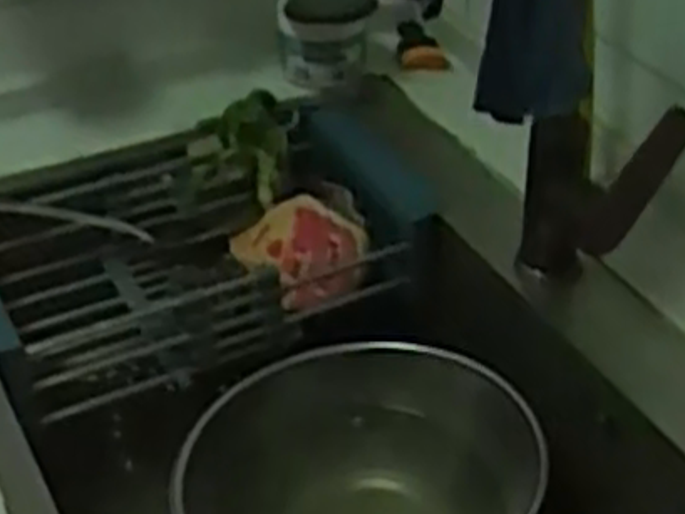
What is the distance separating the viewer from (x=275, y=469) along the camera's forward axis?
0.94m

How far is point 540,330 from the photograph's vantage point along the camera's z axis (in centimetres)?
84.9

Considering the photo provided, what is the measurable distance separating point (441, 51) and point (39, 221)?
0.41 metres

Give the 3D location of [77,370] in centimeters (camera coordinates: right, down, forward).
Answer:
(-20.6, 8.9, 95.0)

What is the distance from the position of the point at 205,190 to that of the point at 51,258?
5.86 inches

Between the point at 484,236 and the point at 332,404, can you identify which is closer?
the point at 332,404

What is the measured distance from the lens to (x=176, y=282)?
0.97 metres

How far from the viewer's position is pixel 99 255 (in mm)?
1014

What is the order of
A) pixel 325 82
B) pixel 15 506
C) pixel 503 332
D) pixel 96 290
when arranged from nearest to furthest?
pixel 15 506
pixel 503 332
pixel 96 290
pixel 325 82

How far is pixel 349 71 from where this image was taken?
1.10 meters

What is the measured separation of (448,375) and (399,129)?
10.08 inches

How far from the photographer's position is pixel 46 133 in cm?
102.6

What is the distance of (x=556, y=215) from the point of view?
0.84 m

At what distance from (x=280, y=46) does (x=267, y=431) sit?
381 millimetres

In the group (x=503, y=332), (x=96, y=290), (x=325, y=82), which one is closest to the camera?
(x=503, y=332)

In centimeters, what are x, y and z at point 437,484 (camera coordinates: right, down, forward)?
(7.3, 17.3, 89.6)

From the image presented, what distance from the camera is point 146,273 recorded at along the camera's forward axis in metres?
1.00

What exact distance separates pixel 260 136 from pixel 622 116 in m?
0.32

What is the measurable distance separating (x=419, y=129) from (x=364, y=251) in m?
0.14

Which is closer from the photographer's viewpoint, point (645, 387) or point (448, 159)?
point (645, 387)

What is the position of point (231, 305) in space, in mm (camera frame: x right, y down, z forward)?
(-84, 37, 919)

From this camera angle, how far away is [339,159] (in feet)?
3.53

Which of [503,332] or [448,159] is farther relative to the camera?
[448,159]
